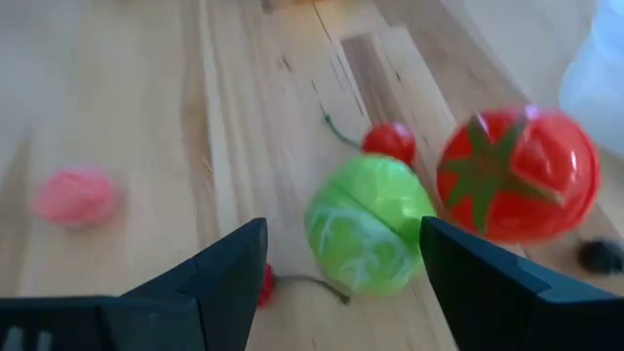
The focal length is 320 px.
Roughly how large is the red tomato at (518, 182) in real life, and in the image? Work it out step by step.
True size ≈ 5.0 cm
Opposite edges: (512, 110), (524, 243)
Apparent size = √((524 − 512)² + (243 − 110)²) = 134 px
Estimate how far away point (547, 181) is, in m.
0.104
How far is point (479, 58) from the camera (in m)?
0.189
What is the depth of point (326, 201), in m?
0.120
